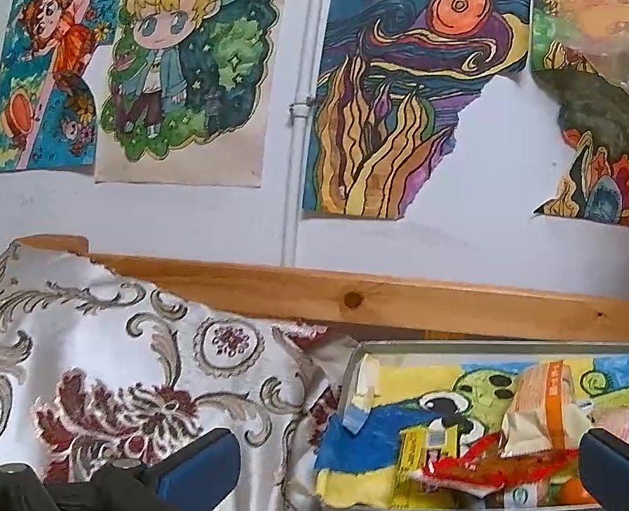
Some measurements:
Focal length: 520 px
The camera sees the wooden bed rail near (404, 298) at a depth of 581 millimeters.
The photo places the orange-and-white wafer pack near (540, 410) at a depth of 381 millimeters.
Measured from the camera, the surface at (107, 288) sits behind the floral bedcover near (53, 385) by 112 millimeters.
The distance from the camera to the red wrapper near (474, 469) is 367 millimeters.
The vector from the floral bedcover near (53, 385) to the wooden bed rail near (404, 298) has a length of 378 millimeters.
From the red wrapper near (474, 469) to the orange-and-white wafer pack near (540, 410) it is 75 millimeters.
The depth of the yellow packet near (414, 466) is 396 millimeters.
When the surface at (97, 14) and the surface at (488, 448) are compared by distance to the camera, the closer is the surface at (488, 448).
